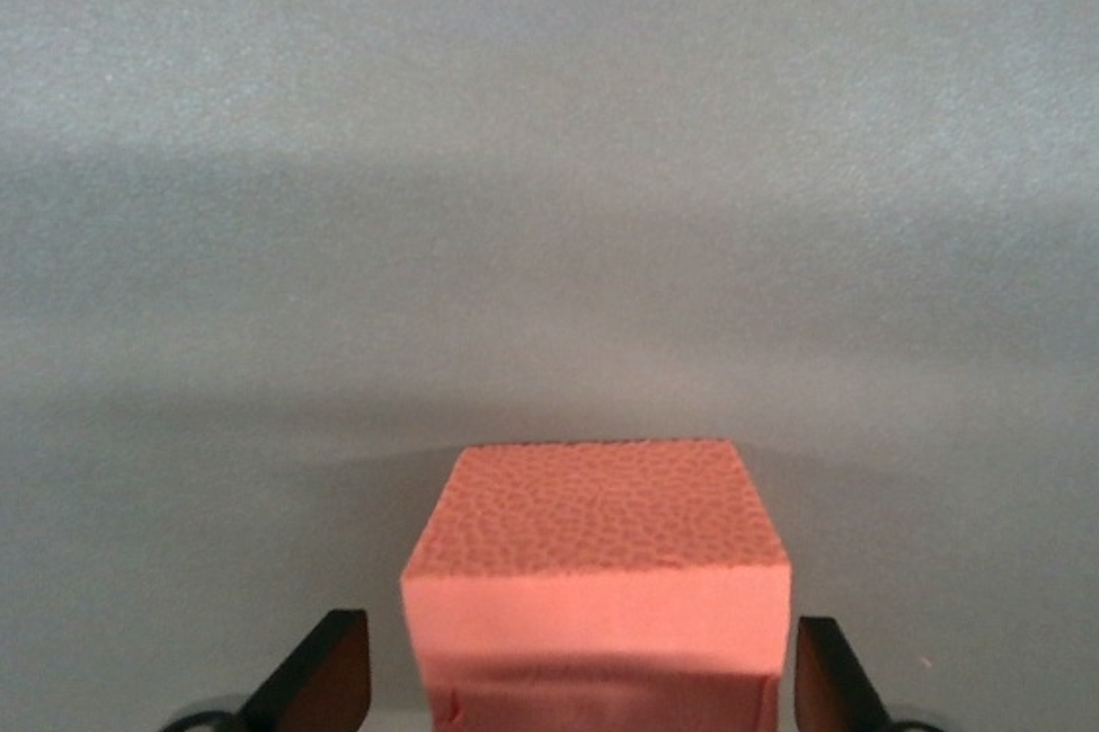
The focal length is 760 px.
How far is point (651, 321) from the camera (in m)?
0.160
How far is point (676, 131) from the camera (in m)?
0.151
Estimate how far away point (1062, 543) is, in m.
0.175
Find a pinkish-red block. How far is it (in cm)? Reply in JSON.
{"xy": [596, 586], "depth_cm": 10.9}
